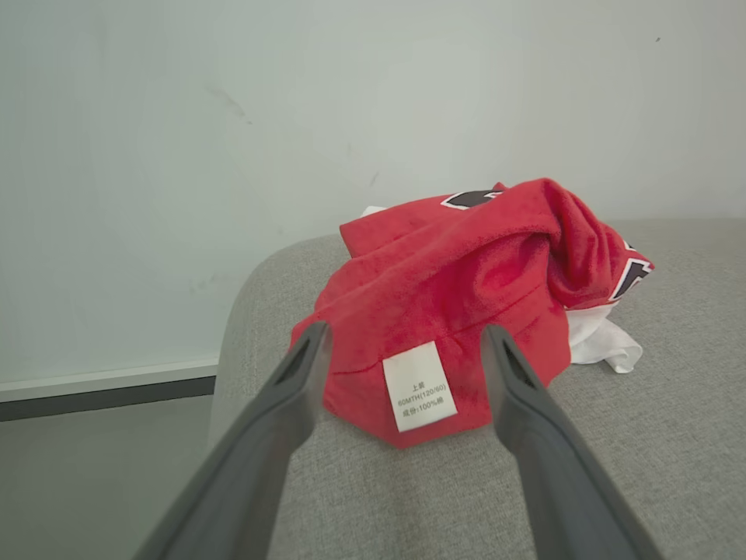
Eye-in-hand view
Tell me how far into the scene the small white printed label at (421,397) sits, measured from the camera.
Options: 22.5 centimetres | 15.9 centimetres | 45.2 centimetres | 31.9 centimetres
15.9 centimetres
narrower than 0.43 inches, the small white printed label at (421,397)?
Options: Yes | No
No
